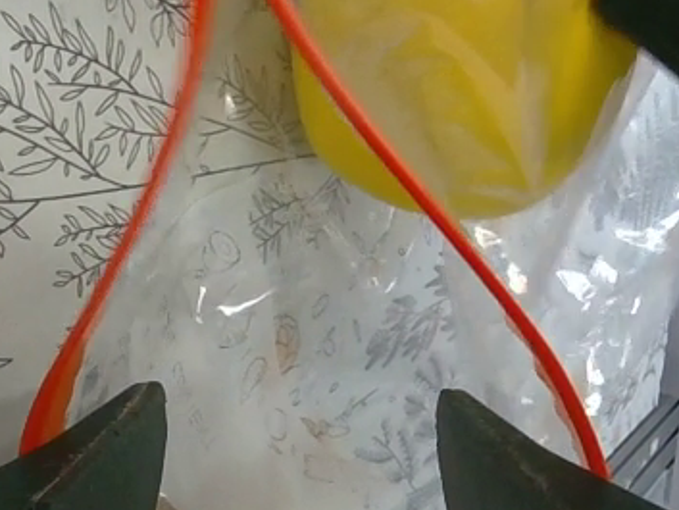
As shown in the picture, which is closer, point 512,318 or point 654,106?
point 512,318

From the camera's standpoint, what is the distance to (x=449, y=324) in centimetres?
28.2

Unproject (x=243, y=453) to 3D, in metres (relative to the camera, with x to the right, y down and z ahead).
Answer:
(-0.025, 0.052, 0.195)

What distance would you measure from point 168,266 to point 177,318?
0.01 metres

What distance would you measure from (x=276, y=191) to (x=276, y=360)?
0.148 ft

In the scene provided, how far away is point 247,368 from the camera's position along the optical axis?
19.2cm

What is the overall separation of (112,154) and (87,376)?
0.04 m

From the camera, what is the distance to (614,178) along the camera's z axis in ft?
1.37

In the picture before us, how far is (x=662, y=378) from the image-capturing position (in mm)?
639

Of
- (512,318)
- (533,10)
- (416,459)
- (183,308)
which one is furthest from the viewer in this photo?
(512,318)

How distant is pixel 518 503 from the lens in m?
0.09

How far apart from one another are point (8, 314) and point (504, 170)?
103 millimetres

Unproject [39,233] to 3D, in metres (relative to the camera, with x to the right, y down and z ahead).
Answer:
(-0.056, -0.004, 0.140)

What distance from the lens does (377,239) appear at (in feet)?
0.77

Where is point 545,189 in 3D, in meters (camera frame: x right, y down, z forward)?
(0.045, -0.014, 0.168)

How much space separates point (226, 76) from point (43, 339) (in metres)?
0.07

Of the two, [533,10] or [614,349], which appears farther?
[614,349]

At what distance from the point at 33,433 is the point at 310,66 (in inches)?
3.68

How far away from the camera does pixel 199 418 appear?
0.18 meters

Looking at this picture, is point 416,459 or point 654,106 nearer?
point 416,459

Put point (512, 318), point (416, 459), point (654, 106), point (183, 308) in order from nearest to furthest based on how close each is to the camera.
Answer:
point (183, 308)
point (416, 459)
point (512, 318)
point (654, 106)

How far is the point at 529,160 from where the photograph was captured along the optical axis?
16.1 cm

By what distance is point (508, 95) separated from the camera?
0.15 m
